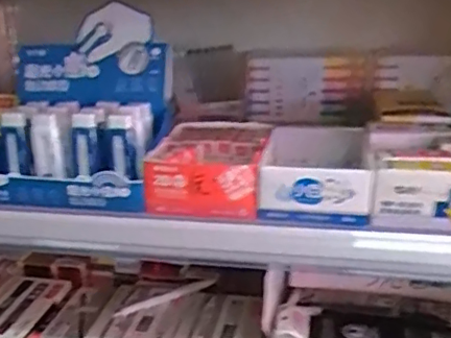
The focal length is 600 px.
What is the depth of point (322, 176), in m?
0.526
